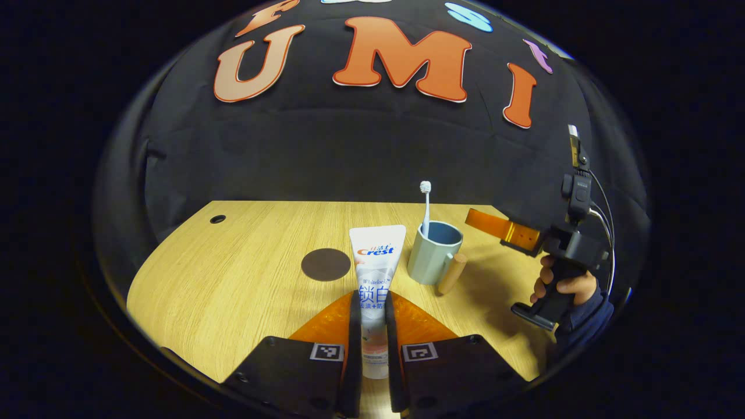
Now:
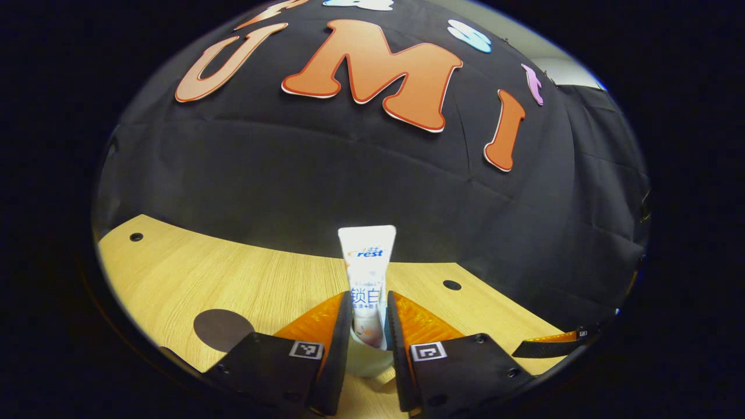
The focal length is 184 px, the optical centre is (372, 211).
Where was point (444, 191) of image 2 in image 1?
[473, 145]
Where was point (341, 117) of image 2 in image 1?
[385, 99]
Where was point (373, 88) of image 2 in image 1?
[406, 74]
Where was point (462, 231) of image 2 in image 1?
[492, 176]
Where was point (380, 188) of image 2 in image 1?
[425, 144]
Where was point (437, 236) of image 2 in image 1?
[472, 179]
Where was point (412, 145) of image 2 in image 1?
[444, 113]
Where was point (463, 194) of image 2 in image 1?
[489, 147]
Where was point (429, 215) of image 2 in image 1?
[464, 162]
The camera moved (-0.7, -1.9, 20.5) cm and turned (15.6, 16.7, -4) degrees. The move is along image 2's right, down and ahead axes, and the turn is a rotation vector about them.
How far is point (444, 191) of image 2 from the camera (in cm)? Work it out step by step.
In image 1: (473, 145)
Lens distortion: too large to triangulate
Estimated depth ≈ 48.5 cm
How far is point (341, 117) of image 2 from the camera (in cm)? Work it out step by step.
In image 1: (385, 99)
Lens distortion: too large to triangulate
Estimated depth ≈ 33.7 cm
